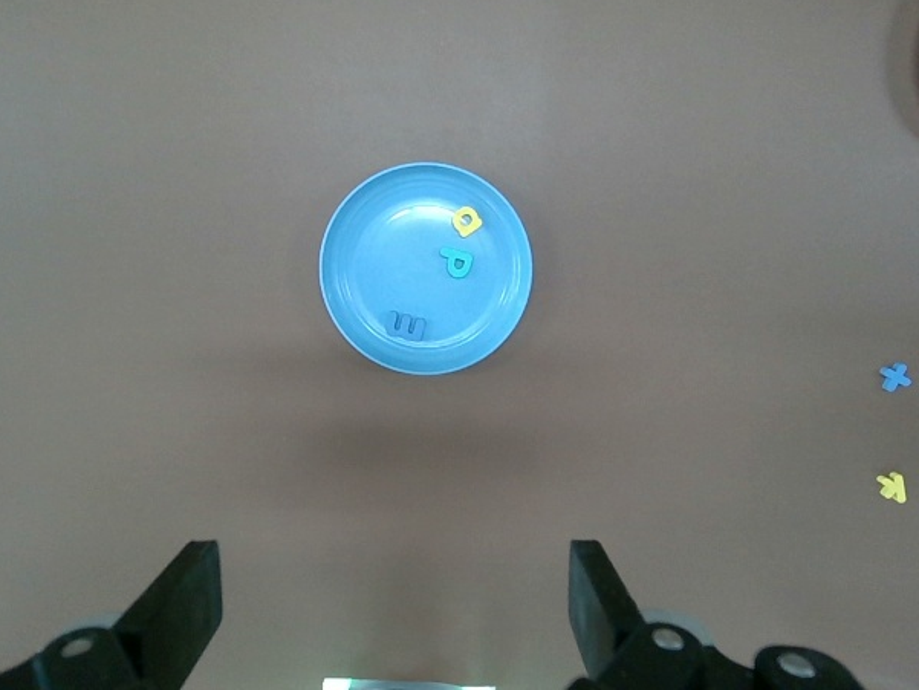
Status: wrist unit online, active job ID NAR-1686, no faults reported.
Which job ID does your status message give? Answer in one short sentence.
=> The active job ID is NAR-1686.
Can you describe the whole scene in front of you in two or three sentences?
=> I'm looking down at a plain greyish-brown surface with a round dish holding three small letter-shaped pieces. Two more small pieces, a blue cross and a yellow arrow-like shape, lie off to the right. My two dark gripper fingers show at the bottom, with part of a pale, shiny object between them at the edge.
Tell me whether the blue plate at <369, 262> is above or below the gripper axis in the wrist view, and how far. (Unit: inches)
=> up by 3.6
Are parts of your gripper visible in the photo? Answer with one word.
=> Yes
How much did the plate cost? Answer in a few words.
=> I can't tell its price.
